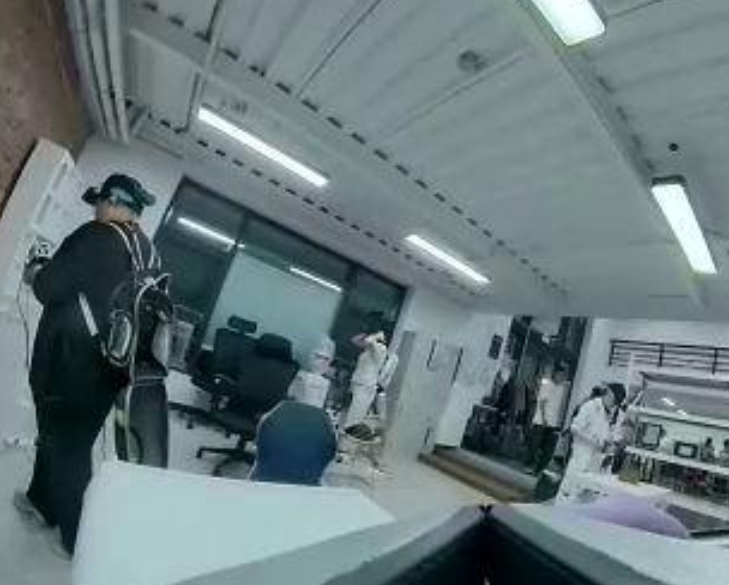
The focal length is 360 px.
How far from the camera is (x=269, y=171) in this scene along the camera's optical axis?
4.517 meters

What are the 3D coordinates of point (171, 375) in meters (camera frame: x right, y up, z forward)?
(-2.311, -0.917, 4.251)

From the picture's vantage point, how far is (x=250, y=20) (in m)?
2.286

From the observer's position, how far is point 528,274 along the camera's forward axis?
14.214 feet

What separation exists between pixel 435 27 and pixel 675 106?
145.2 centimetres

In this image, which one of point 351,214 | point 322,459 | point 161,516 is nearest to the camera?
point 161,516

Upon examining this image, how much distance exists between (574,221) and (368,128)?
2.040 metres

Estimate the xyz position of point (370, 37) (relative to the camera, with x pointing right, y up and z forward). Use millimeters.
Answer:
(-45, 1598, 2107)

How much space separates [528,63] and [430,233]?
8.439ft

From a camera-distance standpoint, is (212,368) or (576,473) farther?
(212,368)

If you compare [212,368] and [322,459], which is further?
[212,368]

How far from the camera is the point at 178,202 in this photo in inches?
180.04

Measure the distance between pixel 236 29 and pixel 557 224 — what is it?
314.5 centimetres

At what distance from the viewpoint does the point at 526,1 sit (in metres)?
1.207

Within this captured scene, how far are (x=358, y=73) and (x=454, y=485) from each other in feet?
14.745

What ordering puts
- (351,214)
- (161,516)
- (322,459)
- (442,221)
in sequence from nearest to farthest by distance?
(161,516) → (322,459) → (442,221) → (351,214)

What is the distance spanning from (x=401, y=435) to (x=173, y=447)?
9.806 feet

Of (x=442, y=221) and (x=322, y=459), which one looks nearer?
(x=322, y=459)

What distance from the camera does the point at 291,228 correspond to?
5111mm

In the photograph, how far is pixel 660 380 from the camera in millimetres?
3014

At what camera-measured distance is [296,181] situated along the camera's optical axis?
177.73 inches

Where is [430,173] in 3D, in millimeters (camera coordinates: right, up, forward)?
(574, 1115, 3301)

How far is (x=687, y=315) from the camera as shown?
3282 millimetres
